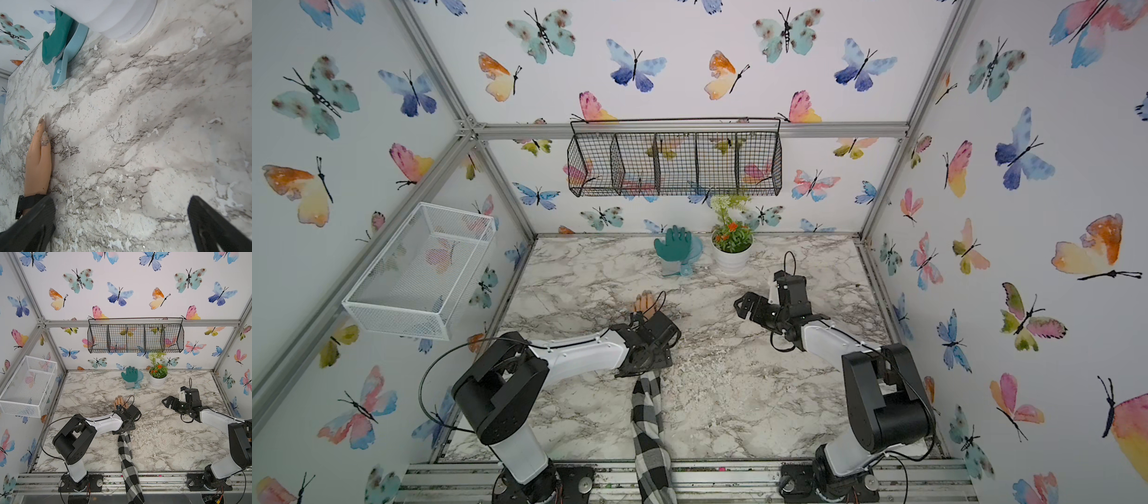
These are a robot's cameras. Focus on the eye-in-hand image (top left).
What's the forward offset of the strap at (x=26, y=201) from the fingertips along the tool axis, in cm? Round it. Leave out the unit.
12

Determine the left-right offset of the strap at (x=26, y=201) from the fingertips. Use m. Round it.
left by 0.17

